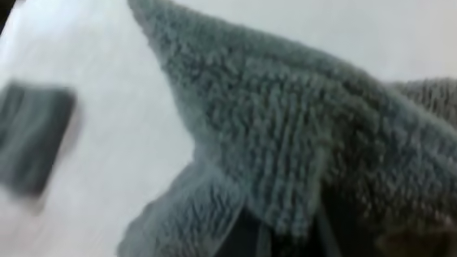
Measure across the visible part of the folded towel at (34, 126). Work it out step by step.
True size ≈ 14.6 cm
Edges: (28, 195), (39, 86)
Size in the image = √((39 - 28)² + (195 - 86)²) = 110 px
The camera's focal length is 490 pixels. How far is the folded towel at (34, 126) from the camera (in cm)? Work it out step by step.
Distance from the camera = focal length × true size / size in the image = 490 × 14.6 / 110 = 65.0 cm
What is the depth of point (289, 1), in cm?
57.8
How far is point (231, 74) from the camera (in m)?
0.11
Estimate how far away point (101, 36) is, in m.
0.69
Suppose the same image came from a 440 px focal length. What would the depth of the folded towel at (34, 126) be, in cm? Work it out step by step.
Distance from the camera = focal length × true size / size in the image = 440 × 14.6 / 110 = 58.4 cm
